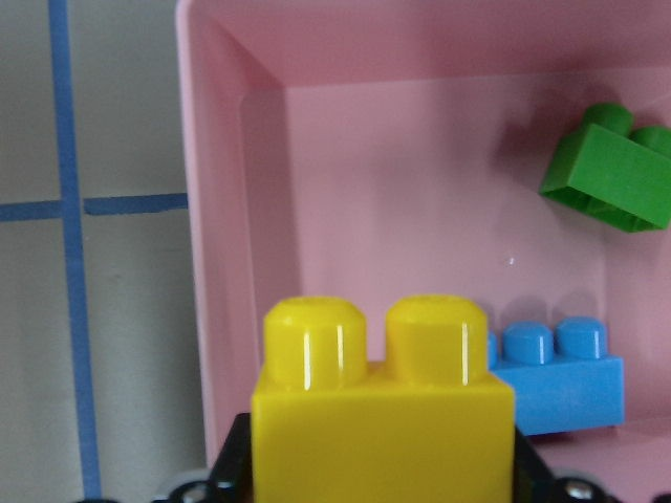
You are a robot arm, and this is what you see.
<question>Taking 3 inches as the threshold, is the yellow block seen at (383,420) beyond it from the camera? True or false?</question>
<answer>true</answer>
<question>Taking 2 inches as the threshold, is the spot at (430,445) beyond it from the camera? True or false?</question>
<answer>true</answer>
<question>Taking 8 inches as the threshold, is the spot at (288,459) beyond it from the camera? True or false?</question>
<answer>false</answer>
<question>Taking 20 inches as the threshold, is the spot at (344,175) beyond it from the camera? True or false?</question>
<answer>false</answer>
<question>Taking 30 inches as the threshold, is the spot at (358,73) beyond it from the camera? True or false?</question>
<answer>false</answer>
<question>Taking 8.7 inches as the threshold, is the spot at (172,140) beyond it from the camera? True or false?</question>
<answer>true</answer>
